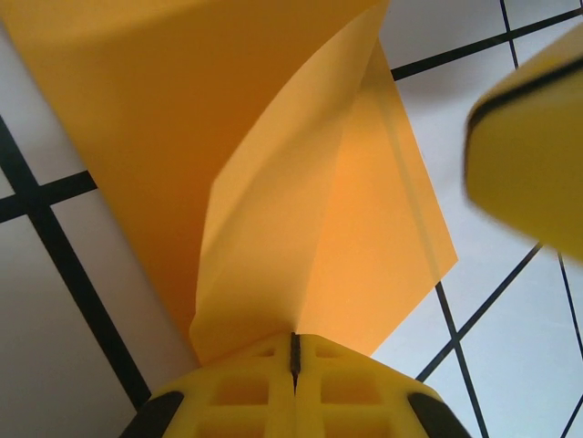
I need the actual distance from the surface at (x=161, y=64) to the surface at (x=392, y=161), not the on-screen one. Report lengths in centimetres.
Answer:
7.6 centimetres or so.
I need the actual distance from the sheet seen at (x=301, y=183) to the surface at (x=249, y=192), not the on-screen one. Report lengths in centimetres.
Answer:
1.6 centimetres or so.
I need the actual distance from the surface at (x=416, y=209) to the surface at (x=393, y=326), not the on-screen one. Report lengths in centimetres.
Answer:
4.1 centimetres or so.
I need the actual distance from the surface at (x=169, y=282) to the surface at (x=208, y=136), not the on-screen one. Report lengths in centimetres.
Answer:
3.4 centimetres or so.
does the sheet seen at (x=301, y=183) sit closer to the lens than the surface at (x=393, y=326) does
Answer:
yep
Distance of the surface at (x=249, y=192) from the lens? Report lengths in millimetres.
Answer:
Roughly 89 millimetres from the viewpoint.
